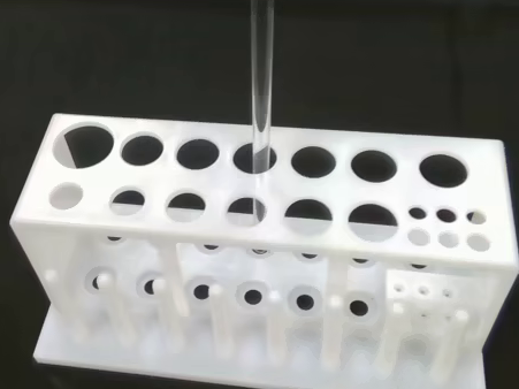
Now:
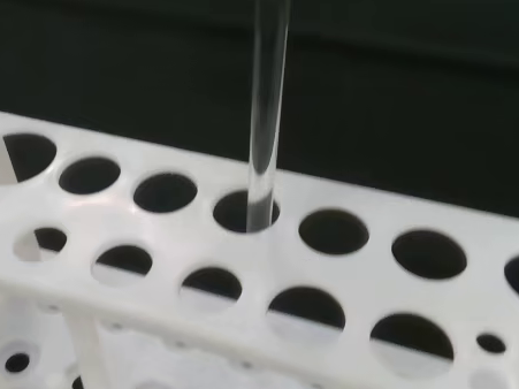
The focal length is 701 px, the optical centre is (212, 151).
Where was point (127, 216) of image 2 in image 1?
[178, 174]
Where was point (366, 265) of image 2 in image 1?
[337, 179]
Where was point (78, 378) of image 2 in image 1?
[150, 282]
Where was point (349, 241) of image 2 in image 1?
[324, 166]
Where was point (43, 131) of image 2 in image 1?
[98, 123]
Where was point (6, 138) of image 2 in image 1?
[70, 132]
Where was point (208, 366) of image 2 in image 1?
[234, 260]
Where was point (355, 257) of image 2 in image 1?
[329, 176]
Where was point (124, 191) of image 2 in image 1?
[170, 157]
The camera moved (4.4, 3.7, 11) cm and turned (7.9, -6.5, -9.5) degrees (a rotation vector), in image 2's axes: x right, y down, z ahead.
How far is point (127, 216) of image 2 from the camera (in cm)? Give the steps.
Match in image 1: (178, 174)
Lens distortion: small
Corrected for the turn = (178, 174) rotated by (-7.9, 6.5, 9.5) degrees = (246, 272)
Disparity in x = 246 - 127 = 119 px
Pixels from centre = 246 - 212 = 34 px
Depth = (focal length * move right - pixels from centre * move ahead) / disparity = (701 * 4.4 - 34 * 11) / 119 = (3084.4 - 374) / 119 = 2710.4 / 119 = 22.8 cm
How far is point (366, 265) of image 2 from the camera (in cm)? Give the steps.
Match in image 1: (337, 179)
Lens distortion: small
Corrected for the turn = (337, 179) rotated by (-7.9, 6.5, 9.5) degrees = (409, 307)
Disparity in x = 409 - 366 = 43 px
Pixels from centre = 409 - 212 = 197 px
Depth = (focal length * move right - pixels from centre * move ahead) / disparity = (701 * 4.4 - 197 * 11) / 43 = (3084.4 - 2167) / 43 = 917.4 / 43 = 21.3 cm
